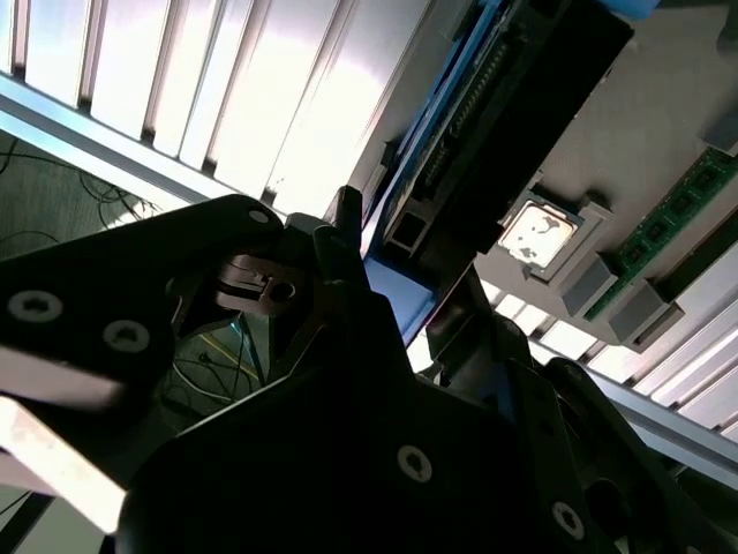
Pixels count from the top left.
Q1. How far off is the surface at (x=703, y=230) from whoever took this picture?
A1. 25.0cm, roughly.

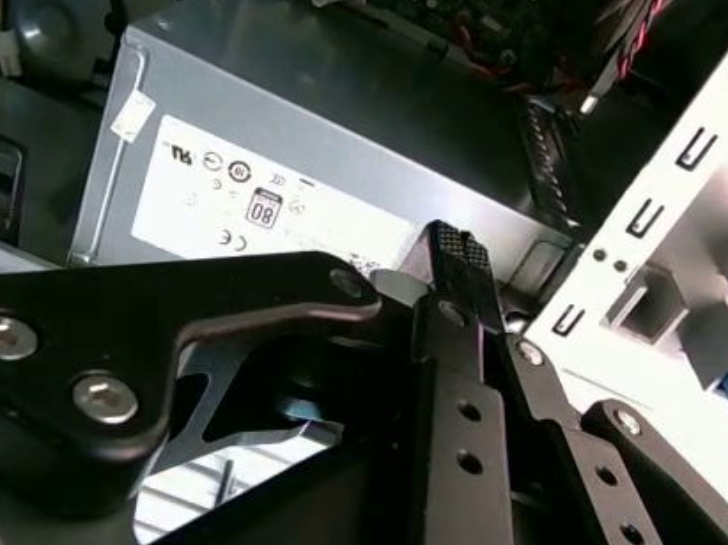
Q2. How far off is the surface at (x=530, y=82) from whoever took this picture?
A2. 32.1cm, roughly.

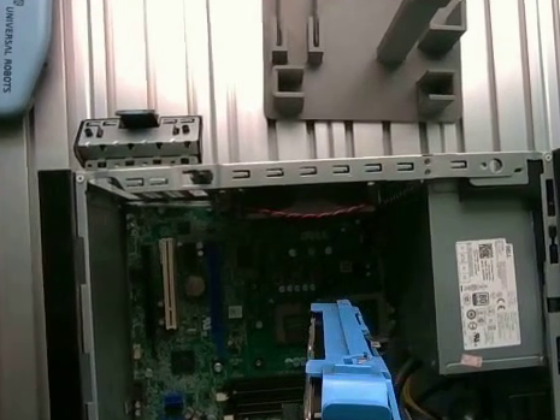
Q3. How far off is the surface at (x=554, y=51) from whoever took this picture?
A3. 51.2cm, roughly.

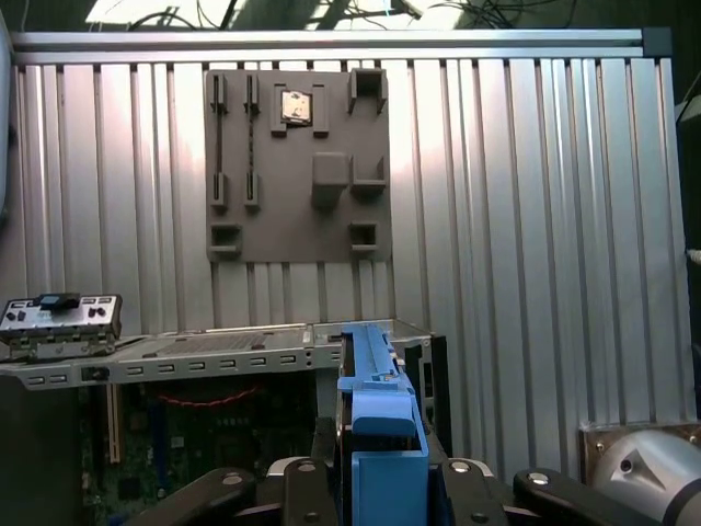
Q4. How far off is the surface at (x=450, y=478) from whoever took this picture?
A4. 10.5cm, roughly.

